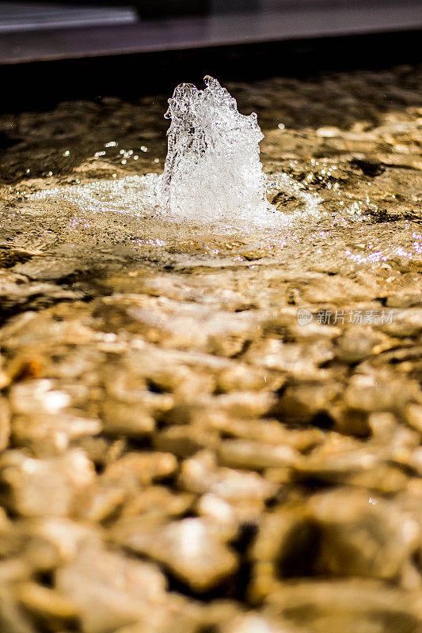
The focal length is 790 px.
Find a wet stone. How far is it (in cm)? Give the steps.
Location: (184, 548)
Endpoints: (114, 528), (236, 566)
Size in pixels = √((236 − 114)² + (566 − 528)²) = 128 px
Real size ≈ 6.4 cm
Distance from the camera = focal length × real size / size in pixels = 790 × 6.4 / 128 = 39.5 cm
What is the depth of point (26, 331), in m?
0.530
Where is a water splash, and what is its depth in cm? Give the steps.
Location: (196, 173)
Endpoints: (30, 195), (317, 197)
Size in pixels = √((317 − 30)² + (197 − 195)²) = 287 px
Real size ≈ 28.1 cm
Distance from the camera = focal length × real size / size in pixels = 790 × 28.1 / 287 = 77.3 cm
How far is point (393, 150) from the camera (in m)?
0.869
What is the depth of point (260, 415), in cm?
46.9
